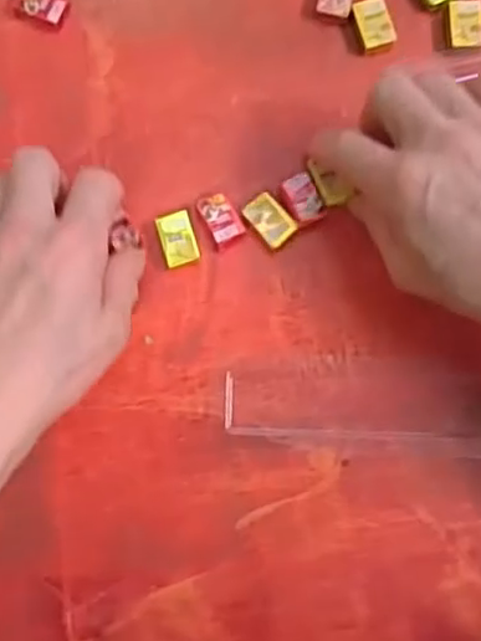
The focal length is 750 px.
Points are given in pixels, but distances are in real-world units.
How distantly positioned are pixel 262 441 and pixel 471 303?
0.117 m

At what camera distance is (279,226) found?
37.6cm

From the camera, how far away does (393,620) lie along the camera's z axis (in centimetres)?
34.7

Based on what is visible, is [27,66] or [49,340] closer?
[49,340]

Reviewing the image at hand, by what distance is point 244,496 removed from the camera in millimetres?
357

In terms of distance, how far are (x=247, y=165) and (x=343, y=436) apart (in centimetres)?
14.4

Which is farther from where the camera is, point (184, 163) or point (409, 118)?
point (184, 163)

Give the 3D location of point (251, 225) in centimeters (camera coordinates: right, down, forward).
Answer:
(0.5, -4.6, 37.6)

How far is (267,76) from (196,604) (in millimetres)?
266

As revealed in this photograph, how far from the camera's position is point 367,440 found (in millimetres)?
365

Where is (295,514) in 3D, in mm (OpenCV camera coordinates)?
(26, 93, 354)

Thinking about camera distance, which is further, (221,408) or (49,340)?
(221,408)

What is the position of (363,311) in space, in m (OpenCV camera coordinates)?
(0.060, -0.004, 0.376)

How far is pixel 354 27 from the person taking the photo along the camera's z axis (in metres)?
0.397

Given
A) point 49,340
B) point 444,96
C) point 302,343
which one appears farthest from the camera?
point 302,343

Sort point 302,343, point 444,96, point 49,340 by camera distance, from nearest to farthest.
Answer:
point 49,340, point 444,96, point 302,343

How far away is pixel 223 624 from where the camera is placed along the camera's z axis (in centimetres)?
34.6

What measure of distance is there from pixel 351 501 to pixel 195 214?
0.524ft

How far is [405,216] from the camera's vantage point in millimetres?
314

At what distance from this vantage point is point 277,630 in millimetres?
346

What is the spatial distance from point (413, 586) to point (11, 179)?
0.854 ft

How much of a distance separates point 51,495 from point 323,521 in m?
0.130

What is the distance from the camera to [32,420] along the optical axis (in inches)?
11.68
